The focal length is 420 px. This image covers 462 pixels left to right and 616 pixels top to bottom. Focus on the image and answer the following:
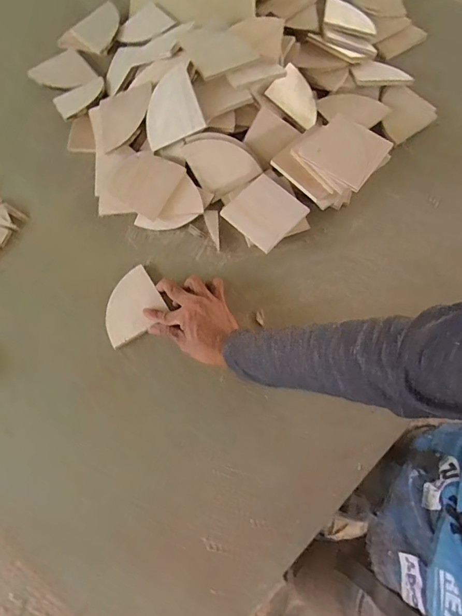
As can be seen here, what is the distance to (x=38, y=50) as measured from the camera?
2.635ft

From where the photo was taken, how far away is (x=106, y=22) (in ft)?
2.612

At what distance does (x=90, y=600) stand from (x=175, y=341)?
33.8cm

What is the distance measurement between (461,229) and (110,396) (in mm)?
590

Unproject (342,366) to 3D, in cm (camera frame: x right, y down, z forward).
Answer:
(11.2, 5.9, 42.1)

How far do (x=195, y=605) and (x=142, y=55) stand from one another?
832mm

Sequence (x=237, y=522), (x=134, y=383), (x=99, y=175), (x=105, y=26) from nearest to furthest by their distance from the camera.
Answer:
(x=237, y=522) → (x=134, y=383) → (x=99, y=175) → (x=105, y=26)

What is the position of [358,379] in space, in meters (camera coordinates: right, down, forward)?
(0.126, 0.071, 0.411)

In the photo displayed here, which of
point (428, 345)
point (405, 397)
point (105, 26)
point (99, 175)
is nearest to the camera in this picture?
point (428, 345)

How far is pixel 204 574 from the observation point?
0.522 metres

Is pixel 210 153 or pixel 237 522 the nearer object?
pixel 237 522

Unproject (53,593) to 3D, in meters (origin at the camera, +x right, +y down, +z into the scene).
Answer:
(-0.219, 0.353, 0.515)

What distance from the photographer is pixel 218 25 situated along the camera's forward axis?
0.677 m

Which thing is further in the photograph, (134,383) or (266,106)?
(266,106)

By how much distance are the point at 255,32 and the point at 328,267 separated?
415mm

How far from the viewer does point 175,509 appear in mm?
547

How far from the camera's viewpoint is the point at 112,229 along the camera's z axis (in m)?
0.684

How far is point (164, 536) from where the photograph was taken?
1.771ft

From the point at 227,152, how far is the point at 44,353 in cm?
41.8

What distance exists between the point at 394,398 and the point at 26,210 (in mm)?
627

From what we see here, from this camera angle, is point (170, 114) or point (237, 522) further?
point (170, 114)

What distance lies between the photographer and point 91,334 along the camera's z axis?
24.76 inches

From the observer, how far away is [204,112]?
0.678 metres
